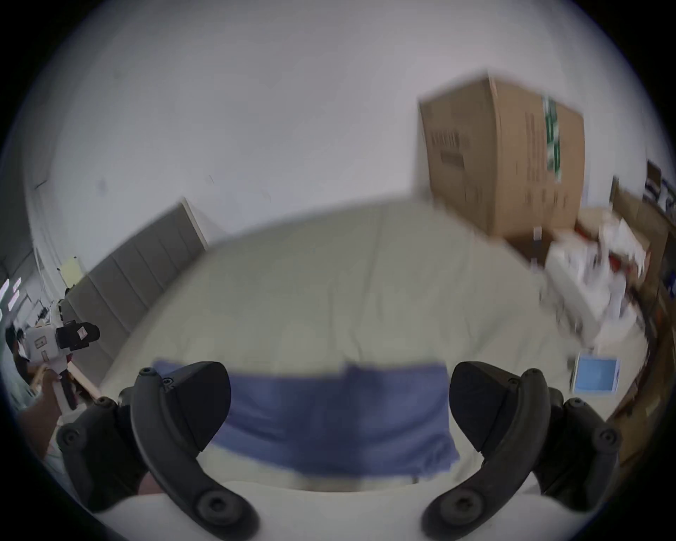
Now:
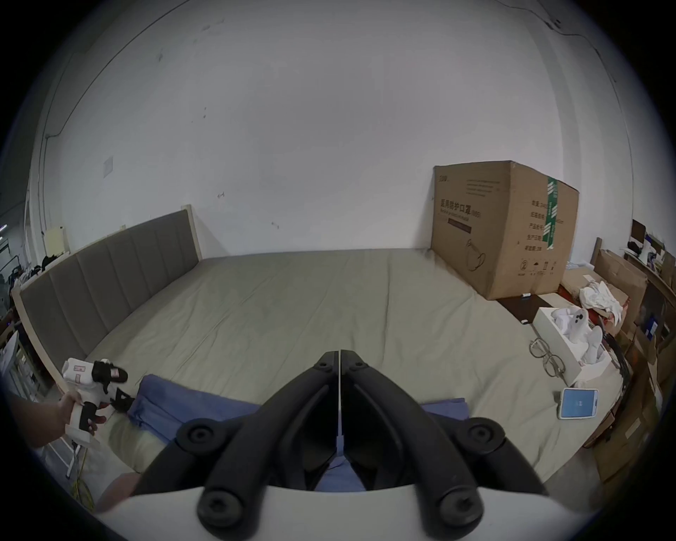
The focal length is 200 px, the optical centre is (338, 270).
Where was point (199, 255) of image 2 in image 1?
[203, 241]
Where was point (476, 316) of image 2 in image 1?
[476, 259]
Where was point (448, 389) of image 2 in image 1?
[431, 349]
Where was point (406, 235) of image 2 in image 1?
[402, 179]
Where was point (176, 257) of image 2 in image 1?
[180, 251]
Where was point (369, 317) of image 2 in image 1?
[352, 272]
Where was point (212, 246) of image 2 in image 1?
[212, 230]
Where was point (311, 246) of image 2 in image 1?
[305, 208]
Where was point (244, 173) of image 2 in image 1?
[223, 155]
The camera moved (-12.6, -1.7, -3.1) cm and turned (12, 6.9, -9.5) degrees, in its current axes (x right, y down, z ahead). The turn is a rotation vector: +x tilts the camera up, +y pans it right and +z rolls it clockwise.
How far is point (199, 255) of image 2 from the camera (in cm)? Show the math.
Same point in image 1: (203, 241)
Lens distortion: too large to triangulate
Depth ≈ 115.2 cm
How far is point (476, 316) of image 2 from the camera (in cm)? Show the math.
Same point in image 1: (476, 259)
Lens distortion: too large to triangulate
Depth ≈ 52.0 cm
